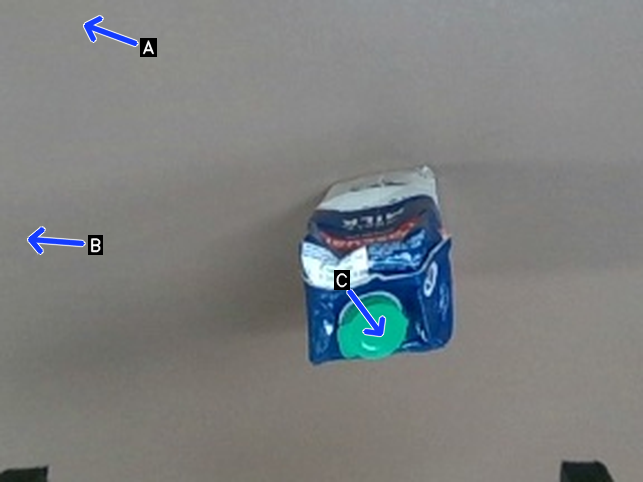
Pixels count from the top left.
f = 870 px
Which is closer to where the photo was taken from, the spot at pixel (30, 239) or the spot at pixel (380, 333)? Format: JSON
{"answer": "spot at pixel (380, 333)"}
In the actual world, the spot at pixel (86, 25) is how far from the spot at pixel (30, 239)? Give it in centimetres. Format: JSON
{"answer_cm": 16.3}
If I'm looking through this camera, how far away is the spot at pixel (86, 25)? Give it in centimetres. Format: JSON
{"answer_cm": 60.4}
